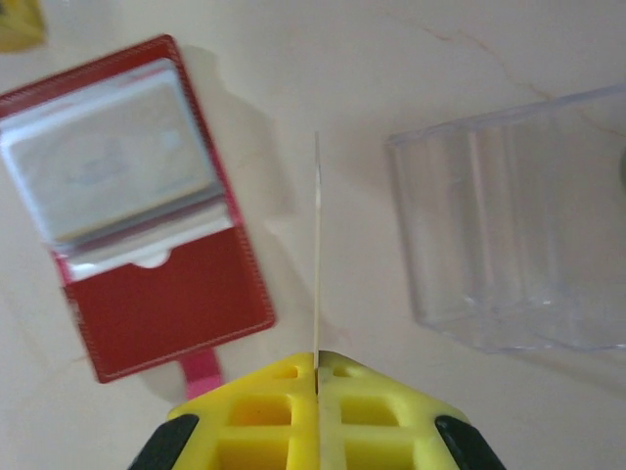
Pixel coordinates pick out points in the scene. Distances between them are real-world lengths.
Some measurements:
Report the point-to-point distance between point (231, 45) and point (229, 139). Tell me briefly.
Best guess: 0.046 metres.
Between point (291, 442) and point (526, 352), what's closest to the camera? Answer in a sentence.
Point (291, 442) is nearer the lens.
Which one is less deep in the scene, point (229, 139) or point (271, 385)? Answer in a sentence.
The nearer one is point (271, 385).
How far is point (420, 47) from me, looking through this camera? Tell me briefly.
0.192 metres.
